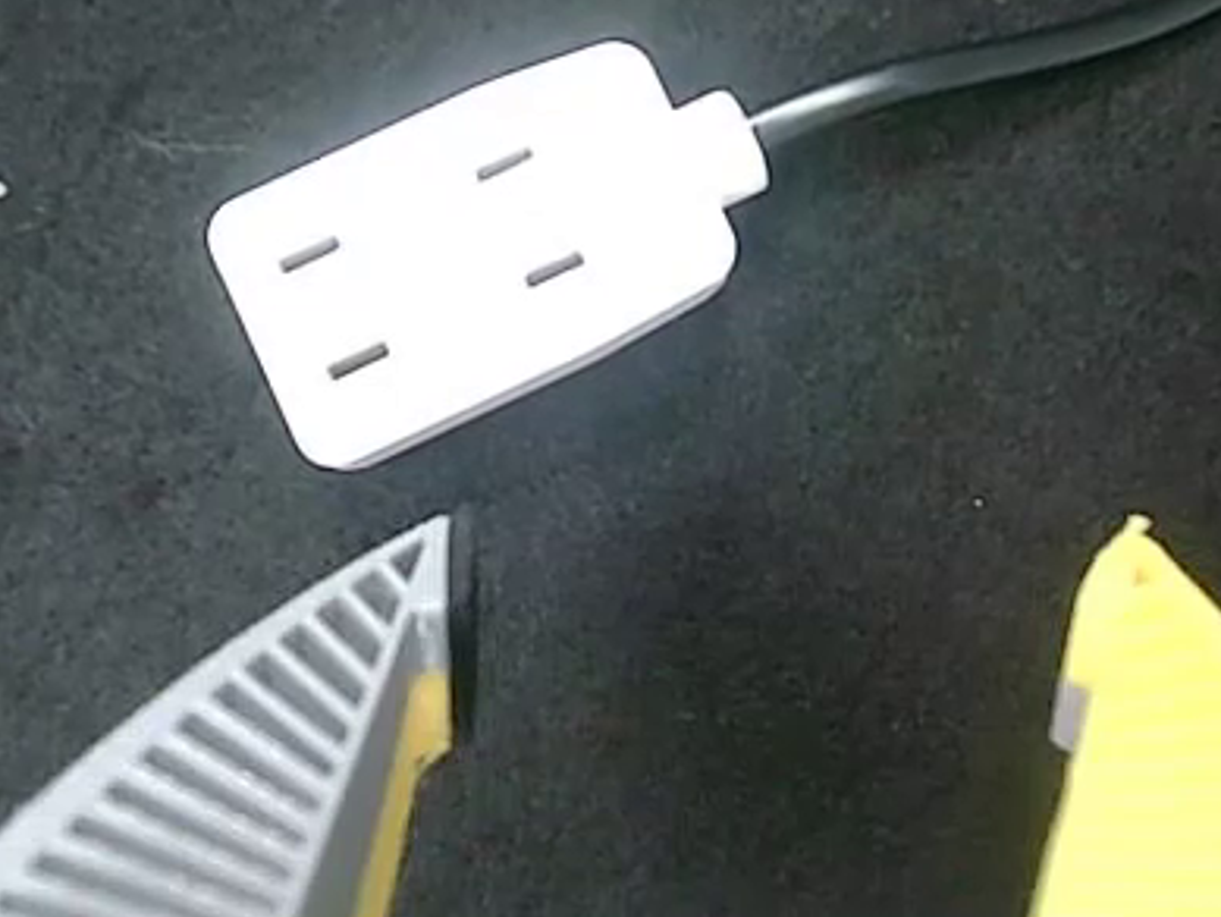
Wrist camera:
How wide is the small white plug at (491, 243) where the fingers would close on it? (Unit: meters) Answer in JSON. Answer: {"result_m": 0.030}
How long is the small white plug at (491, 243), as best you can tell? (Unit: meters) Answer in JSON. Answer: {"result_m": 0.056}
Camera-to-small white plug at (491, 243) range? (Unit: meters) Answer in JSON. Answer: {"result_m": 0.143}
